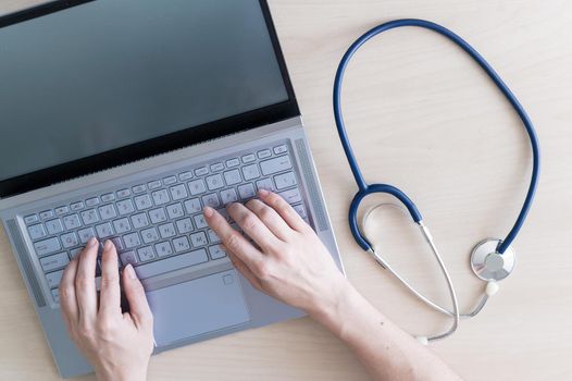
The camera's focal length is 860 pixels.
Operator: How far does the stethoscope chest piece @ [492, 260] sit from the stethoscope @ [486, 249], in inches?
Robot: 0.5 in.
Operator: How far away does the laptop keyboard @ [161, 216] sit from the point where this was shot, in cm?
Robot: 87.8 cm.
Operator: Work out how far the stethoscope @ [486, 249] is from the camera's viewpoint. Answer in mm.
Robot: 887 mm.
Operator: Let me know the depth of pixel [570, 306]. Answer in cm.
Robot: 89.2 cm.
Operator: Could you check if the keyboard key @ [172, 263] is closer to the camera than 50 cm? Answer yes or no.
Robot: No.
